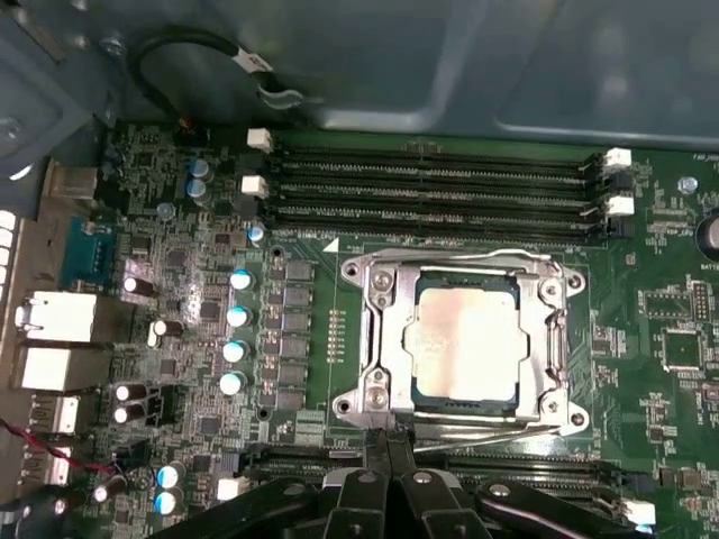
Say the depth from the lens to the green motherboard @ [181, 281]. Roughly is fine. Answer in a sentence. The depth of the green motherboard @ [181, 281] is 0.19 m.
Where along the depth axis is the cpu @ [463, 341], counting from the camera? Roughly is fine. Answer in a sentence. From the look of it, the cpu @ [463, 341] is 0.18 m from the camera.
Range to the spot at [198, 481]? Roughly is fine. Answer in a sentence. In camera coordinates, the spot at [198, 481] has a depth of 0.17 m.
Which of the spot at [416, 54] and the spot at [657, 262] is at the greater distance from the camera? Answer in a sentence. Of the spot at [416, 54] and the spot at [657, 262], the camera is farther from the spot at [657, 262].
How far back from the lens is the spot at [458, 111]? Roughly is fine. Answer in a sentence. The z-distance from the camera to the spot at [458, 111] is 0.18 m.
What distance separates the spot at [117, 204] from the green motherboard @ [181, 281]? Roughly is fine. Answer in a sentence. The spot at [117, 204] and the green motherboard @ [181, 281] are 0.04 m apart.
